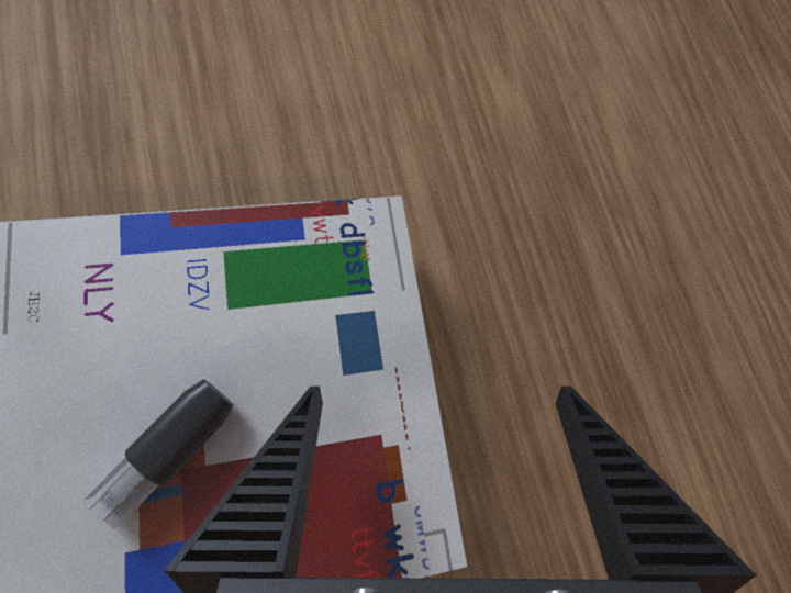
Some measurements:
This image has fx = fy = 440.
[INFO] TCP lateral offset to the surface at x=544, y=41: 2.8 inches to the right
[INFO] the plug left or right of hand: Left
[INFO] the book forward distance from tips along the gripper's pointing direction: 1.1 inches
